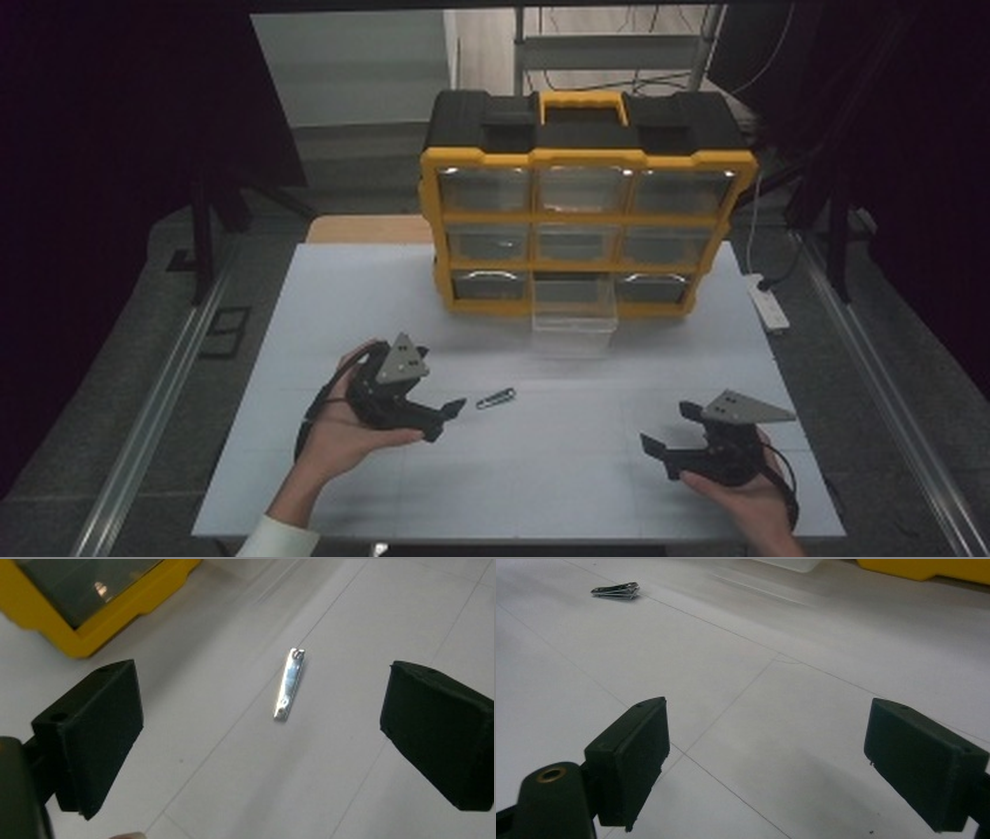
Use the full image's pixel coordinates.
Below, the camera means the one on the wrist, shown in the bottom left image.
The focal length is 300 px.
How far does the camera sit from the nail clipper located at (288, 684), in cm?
Approx. 22.4 cm
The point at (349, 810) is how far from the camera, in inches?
Approx. 7.1 in
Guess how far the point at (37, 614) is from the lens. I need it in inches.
Approx. 7.8 in
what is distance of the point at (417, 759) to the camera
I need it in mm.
Approx. 85 mm
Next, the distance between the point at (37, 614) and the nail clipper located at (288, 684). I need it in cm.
Approx. 18.3 cm
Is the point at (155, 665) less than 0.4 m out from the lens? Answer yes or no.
Yes
